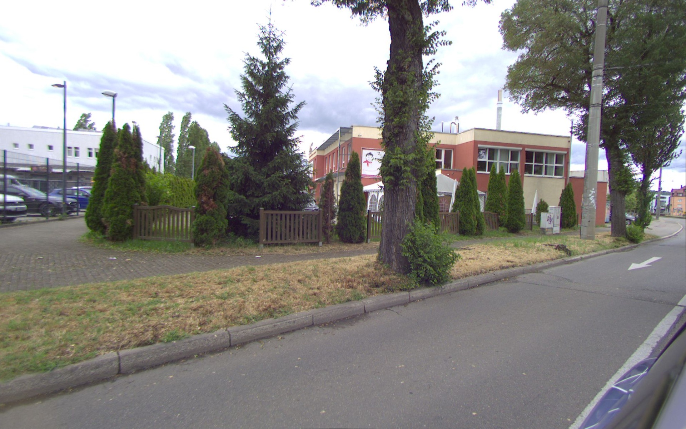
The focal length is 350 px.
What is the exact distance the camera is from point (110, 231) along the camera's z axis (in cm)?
988

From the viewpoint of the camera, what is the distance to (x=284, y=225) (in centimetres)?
1031

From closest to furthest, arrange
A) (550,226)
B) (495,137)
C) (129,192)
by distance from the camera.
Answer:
(129,192)
(550,226)
(495,137)

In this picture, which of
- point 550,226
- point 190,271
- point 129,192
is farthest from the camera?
point 550,226

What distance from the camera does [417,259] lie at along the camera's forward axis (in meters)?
6.33

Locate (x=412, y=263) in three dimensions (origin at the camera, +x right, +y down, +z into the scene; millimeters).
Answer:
(1360, 928, 6472)

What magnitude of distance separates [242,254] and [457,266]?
17.3ft

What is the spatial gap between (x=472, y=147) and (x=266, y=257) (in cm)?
2218

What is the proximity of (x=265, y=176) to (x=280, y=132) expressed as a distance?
179 centimetres

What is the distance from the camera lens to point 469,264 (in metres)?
8.14

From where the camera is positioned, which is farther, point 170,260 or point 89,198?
point 89,198

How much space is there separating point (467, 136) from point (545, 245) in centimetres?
1719

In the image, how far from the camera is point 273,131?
12.2 meters

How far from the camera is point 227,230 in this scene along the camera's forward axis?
11581 mm

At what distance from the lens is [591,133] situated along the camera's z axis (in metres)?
16.0

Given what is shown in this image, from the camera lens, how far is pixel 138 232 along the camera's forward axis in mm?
10121

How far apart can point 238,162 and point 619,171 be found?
18554mm

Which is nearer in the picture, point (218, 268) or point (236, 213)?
point (218, 268)

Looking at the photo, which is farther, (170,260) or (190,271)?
(170,260)

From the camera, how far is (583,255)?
11.7 metres

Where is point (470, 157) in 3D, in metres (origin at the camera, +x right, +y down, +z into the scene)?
(10.03, -3.84, 27.00)

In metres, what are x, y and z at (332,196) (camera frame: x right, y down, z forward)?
(-0.18, -0.45, 11.58)

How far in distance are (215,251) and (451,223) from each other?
35.4 feet
